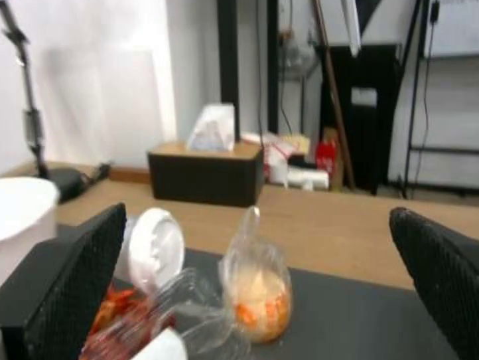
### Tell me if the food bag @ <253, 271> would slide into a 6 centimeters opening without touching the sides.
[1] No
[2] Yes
[1]

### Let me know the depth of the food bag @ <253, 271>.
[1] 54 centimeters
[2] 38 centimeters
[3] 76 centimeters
[2]

